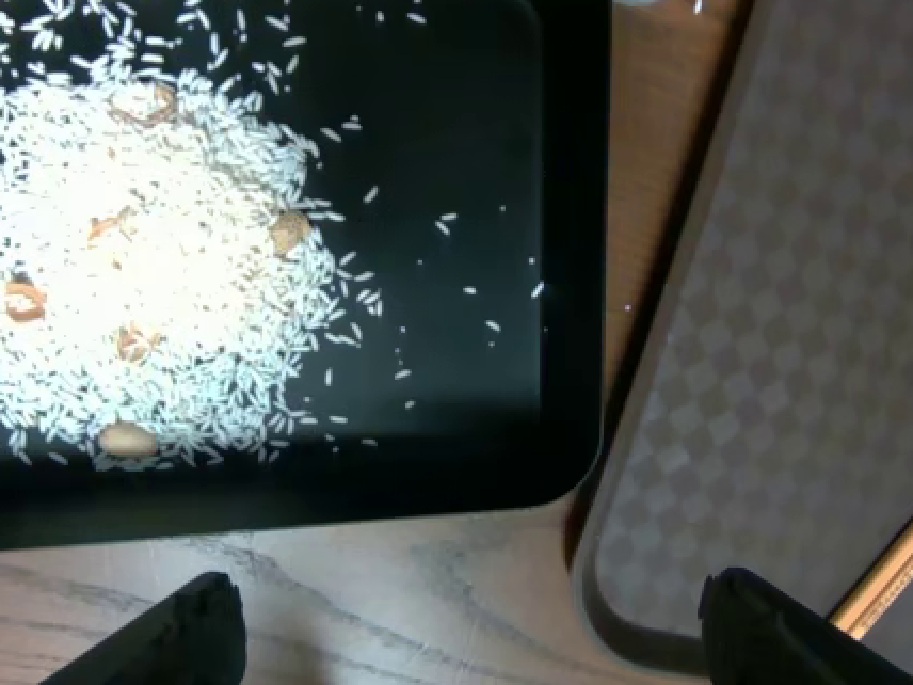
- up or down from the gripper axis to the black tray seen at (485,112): up
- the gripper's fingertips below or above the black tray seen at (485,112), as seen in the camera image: below
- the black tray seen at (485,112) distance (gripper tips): 19.5 cm
